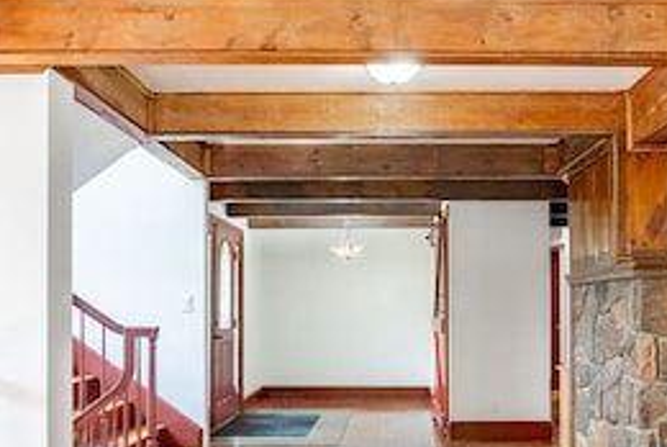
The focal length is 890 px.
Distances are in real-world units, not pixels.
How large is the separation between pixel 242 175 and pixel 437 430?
11.8 feet

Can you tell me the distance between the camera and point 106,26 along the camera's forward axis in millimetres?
3488

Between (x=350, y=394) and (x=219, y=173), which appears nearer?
(x=219, y=173)

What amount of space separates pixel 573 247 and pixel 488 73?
222 centimetres

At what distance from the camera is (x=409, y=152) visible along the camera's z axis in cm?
663

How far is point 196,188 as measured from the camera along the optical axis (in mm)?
7103

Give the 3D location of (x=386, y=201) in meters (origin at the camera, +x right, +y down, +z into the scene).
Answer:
(0.51, -0.20, 8.30)

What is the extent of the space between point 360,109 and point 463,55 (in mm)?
1580

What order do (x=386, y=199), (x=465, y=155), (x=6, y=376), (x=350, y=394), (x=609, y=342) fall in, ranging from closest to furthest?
1. (x=6, y=376)
2. (x=609, y=342)
3. (x=465, y=155)
4. (x=386, y=199)
5. (x=350, y=394)

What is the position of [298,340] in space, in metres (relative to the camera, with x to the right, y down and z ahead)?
(-0.45, 1.61, 12.17)

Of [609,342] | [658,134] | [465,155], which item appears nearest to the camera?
[658,134]

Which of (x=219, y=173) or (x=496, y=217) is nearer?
(x=219, y=173)

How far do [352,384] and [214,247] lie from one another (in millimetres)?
4141

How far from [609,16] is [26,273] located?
8.28 ft

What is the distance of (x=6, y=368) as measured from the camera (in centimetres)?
373

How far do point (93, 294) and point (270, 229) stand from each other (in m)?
4.81

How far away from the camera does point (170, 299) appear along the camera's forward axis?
7.11 meters

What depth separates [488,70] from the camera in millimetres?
4375

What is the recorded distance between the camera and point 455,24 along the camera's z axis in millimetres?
3367

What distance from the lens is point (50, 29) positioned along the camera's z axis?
351cm

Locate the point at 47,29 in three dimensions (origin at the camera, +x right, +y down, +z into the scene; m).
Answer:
(-1.07, -0.72, 3.51)

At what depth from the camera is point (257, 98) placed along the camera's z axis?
5005mm

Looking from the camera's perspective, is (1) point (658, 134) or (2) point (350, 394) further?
(2) point (350, 394)
